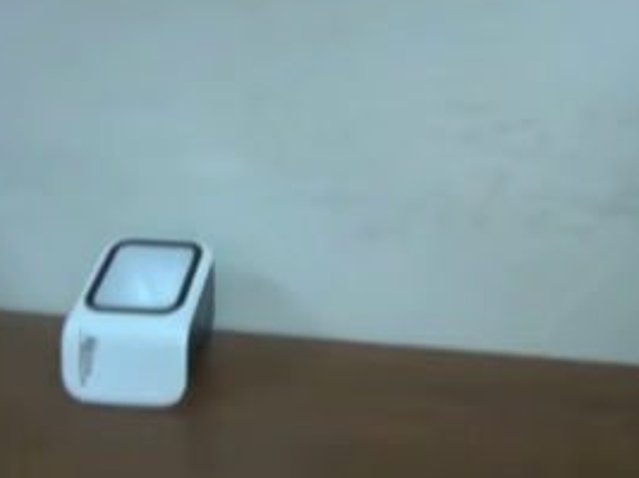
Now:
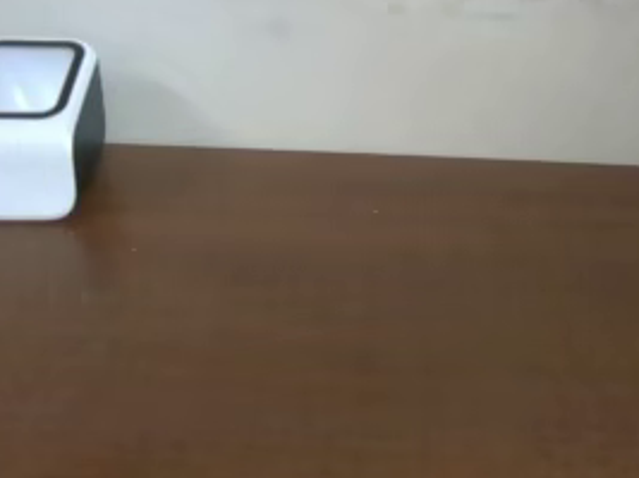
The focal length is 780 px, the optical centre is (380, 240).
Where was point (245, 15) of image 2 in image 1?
[346, 221]
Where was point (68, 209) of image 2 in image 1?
[178, 398]
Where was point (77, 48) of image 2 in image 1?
[196, 249]
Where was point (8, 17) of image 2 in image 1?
[136, 216]
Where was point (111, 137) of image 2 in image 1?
[218, 323]
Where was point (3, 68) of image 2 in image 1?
[131, 265]
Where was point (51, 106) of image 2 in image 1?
[171, 302]
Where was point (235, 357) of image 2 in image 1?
out of view
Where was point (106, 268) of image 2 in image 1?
[211, 460]
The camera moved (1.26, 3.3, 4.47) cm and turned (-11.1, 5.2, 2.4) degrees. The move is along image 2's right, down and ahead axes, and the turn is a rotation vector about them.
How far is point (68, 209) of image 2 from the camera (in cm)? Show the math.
In image 1: (178, 398)
Lens distortion: small
Without the rotation = (178, 398) rotated by (11.1, -5.2, -2.4) degrees = (109, 257)
Parallax in y = 257 - 209 = 48 px
Pixels from centre = 257 - 240 = 17 px
Depth = (focal length * move down - pixels from centre * move ahead) / parallax = (780 * 3.3 - 17 * 4.47) / 48 = (2574 - 75.99) / 48 = 2498.01 / 48 = 52.0 cm
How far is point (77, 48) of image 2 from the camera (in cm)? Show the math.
In image 1: (196, 249)
Lens distortion: small
Without the rotation = (196, 249) rotated by (11.1, -5.2, -2.4) degrees = (113, 104)
Parallax in y = 104 - 48 = 56 px
Pixels from centre = 104 - 240 = -136 px
Depth = (focal length * move down - pixels from centre * move ahead) / parallax = (780 * 3.3 - (-136) * 4.47) / 56 = (2574 - (-607.92)) / 56 = 3181.92 / 56 = 56.8 cm
